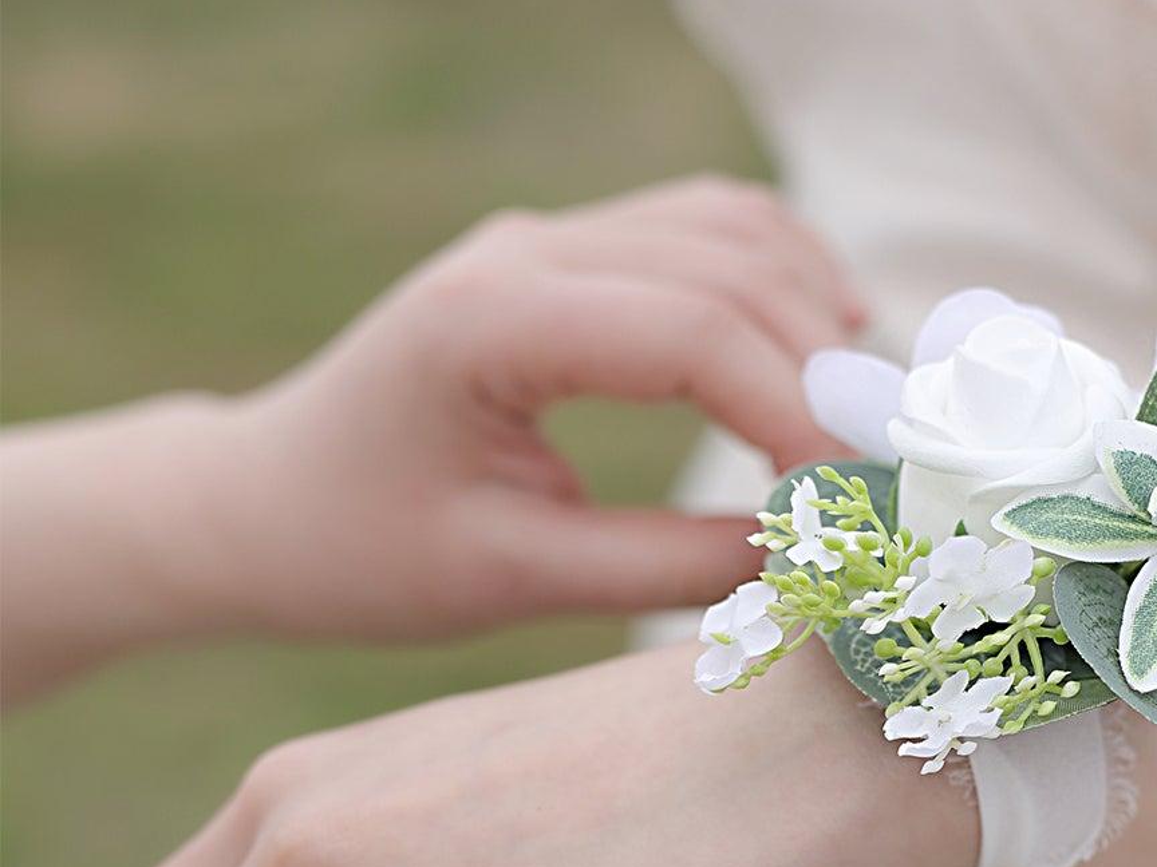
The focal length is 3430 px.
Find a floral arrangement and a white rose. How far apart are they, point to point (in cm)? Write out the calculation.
Floral arrangement: at (1034, 531), depth: about 56.9 cm
White rose: at (998, 416), depth: about 58.3 cm
Difference across the image: about 2.1 cm
Depth difference = 58.3 - 56.9 = 1.4 cm
Straight-line distance = sqrt(difference across the image^2 + depth difference^2) = sqrt(2.1^2 + 1.4^2) = 2.5 cm
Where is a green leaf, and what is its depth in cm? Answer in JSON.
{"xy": [1102, 654], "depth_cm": 57.8}
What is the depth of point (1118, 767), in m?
0.627
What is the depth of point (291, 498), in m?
0.777
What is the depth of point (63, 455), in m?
0.812
